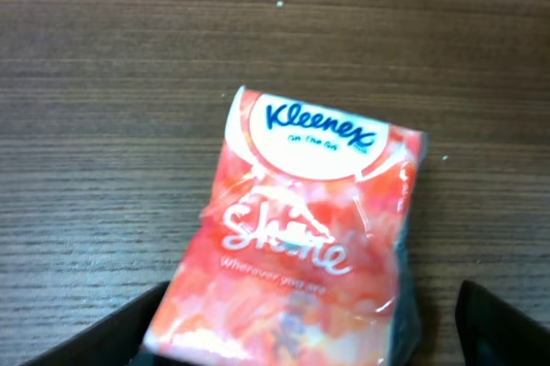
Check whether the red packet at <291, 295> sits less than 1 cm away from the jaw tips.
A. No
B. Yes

A.

